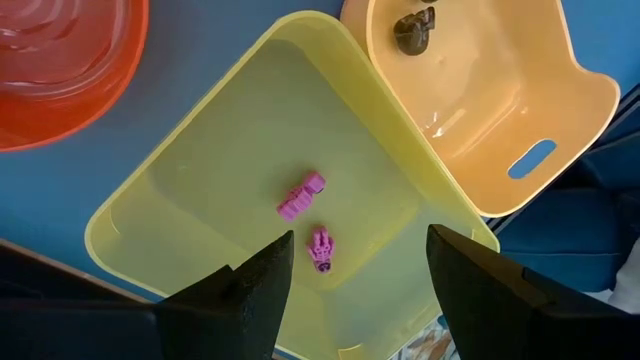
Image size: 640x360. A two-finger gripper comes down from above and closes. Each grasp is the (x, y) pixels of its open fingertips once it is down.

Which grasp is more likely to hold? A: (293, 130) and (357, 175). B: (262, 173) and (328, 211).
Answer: B

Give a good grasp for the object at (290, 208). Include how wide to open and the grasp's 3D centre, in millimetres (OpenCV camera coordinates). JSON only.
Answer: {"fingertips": [[282, 175], [315, 206]], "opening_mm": 32, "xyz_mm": [-15, 5, 206]}

